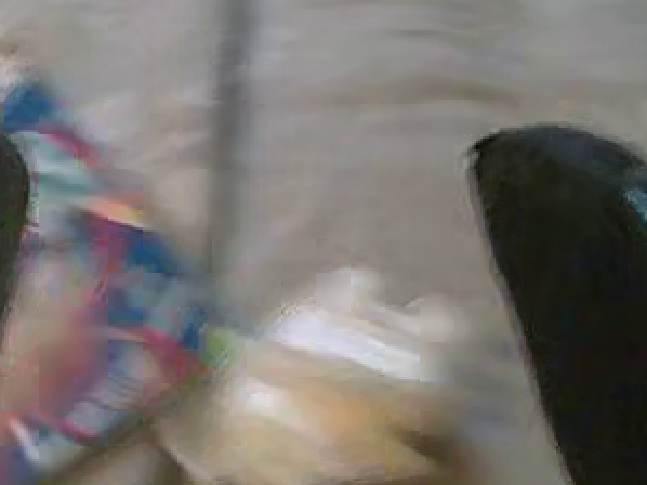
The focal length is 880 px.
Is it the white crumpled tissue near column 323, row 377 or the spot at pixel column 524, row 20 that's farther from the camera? The farther one is the spot at pixel column 524, row 20.
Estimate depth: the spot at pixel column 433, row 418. Estimated at 25.2 cm.
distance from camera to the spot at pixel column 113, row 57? Depth: 39.9 cm.
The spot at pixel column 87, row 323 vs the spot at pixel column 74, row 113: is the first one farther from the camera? No.
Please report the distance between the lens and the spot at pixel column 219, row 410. Approximately 27.1 cm.
